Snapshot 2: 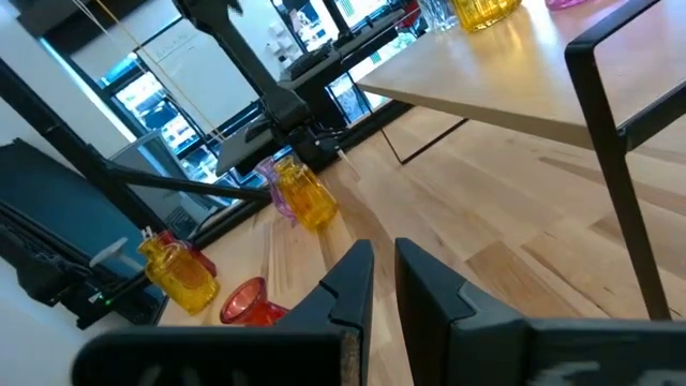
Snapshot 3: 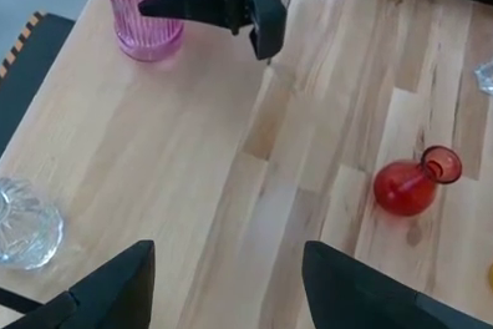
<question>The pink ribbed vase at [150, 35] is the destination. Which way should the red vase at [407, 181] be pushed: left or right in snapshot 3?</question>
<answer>left</answer>
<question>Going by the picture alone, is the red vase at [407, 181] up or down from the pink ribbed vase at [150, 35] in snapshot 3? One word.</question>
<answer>down</answer>
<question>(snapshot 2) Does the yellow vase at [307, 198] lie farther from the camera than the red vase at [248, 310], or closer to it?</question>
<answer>farther</answer>
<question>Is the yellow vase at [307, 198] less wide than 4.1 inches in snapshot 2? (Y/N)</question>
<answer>Y</answer>
